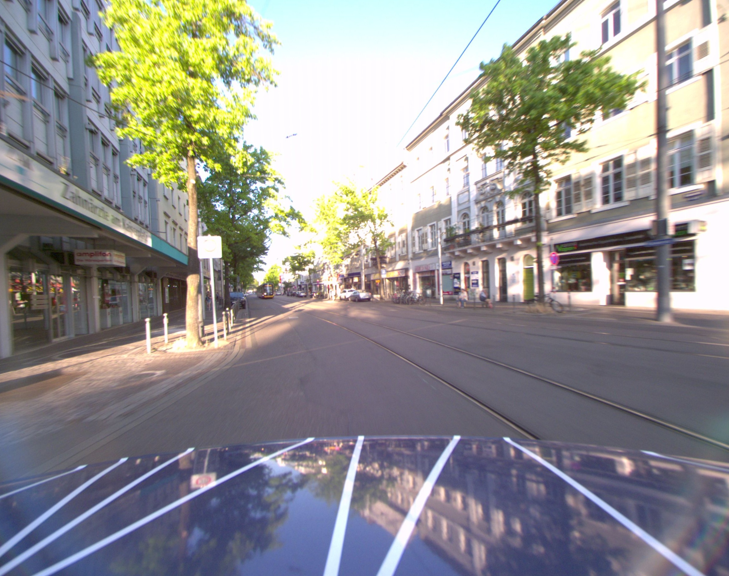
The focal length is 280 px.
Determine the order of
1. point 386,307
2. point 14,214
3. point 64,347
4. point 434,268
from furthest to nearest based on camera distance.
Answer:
point 434,268 → point 386,307 → point 64,347 → point 14,214

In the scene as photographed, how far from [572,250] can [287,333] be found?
16.3m

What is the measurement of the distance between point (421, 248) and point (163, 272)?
76.3 feet

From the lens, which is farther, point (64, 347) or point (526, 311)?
point (526, 311)

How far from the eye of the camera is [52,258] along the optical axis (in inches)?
363

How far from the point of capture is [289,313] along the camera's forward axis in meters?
20.2

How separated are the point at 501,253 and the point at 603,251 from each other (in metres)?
6.48

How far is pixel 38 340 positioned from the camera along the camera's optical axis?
34.6ft

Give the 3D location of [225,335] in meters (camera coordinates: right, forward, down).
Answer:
(-5.63, 11.39, 1.91)

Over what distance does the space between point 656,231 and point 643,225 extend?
4.60m

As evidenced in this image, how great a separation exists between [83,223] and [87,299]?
21.4ft

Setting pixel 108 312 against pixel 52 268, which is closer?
pixel 52 268

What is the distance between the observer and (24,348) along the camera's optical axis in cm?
881

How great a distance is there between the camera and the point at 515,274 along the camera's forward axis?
19926mm

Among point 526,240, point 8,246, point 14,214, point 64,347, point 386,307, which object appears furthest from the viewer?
point 386,307

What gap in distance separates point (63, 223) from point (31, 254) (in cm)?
422

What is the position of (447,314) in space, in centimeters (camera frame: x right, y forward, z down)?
(480, 1641, 156)

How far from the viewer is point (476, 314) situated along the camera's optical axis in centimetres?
1600

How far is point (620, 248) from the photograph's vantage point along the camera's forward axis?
1433 centimetres

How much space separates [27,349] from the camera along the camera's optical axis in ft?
28.6

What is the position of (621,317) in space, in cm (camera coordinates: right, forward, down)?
(1075, 1190, 126)

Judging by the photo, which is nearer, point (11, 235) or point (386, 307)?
point (11, 235)

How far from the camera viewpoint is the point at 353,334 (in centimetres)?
1040
